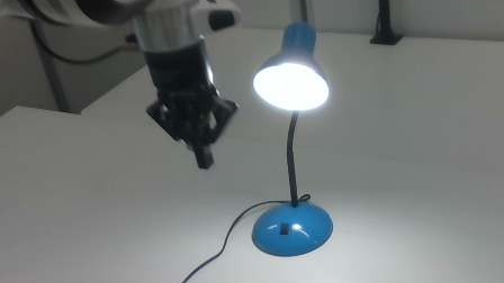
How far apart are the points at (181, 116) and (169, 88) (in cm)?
5.6
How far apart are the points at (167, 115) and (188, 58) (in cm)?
11.5
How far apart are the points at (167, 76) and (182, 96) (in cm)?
4.6
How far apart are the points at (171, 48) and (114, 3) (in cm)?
12.3
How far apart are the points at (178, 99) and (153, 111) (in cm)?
4.8
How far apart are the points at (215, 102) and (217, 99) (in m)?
0.005
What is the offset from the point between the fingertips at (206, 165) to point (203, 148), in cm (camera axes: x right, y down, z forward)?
-0.2, -2.2, -2.4
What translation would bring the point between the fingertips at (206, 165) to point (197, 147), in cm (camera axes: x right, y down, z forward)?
-0.9, -2.3, -2.7
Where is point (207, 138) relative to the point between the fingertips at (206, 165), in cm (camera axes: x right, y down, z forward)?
0.7, -3.4, -4.4
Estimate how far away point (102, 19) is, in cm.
70.5
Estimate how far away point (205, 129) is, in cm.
90.2
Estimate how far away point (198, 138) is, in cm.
88.8
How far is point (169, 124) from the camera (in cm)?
89.9
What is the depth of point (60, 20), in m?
0.735
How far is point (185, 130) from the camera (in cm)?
88.9
